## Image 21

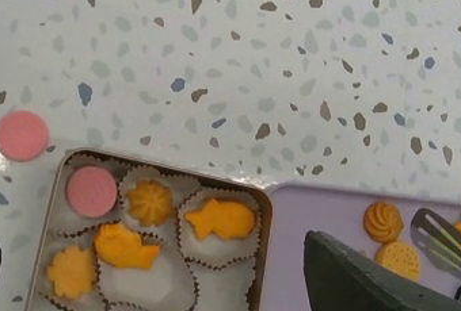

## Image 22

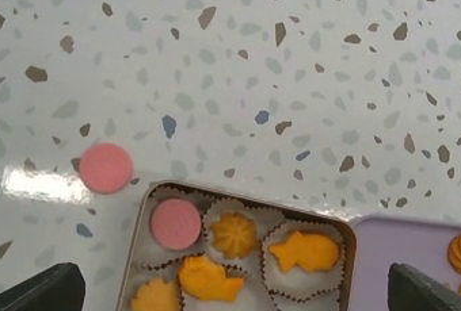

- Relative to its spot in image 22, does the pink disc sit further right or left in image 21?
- left
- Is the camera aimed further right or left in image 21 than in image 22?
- right
